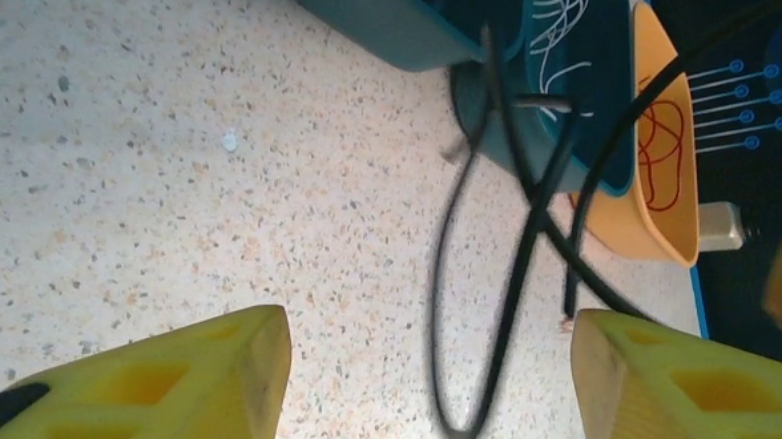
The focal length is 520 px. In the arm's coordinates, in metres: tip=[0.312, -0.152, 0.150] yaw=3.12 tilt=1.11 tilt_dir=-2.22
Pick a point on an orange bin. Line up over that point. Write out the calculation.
Orange bin: at (649, 222)
Where the gripper would land: (128, 327)
Error right in the picture ~ 0.345 m
Error up in the picture ~ 0.079 m
Picture right, in the arm's axes = (cos(yaw), sin(yaw)) = (cos(3.12), sin(3.12)) = (-1.000, 0.022)
Picture up, in the arm's axes = (-sin(yaw), cos(yaw)) = (-0.022, -1.000)
Move = error right * picture right + error up * picture up = 0.345 * (-1.000, 0.022) + 0.079 * (-0.022, -1.000) = (-0.347, -0.071) m
Target = tip + move = (0.312, -0.152) + (-0.347, -0.071) = (-0.035, -0.223) m
Distance to move = sqrt((-0.347)**2 + (-0.071)**2) = 0.354 m
Already lined up (within 0.02 m)? 0.354 >= 0.02, so no
